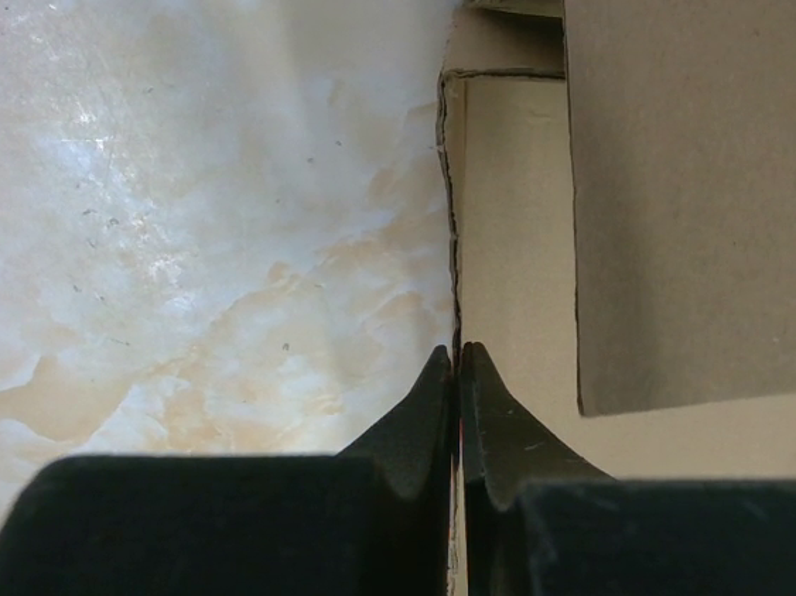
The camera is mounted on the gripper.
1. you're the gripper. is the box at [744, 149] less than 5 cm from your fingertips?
No.
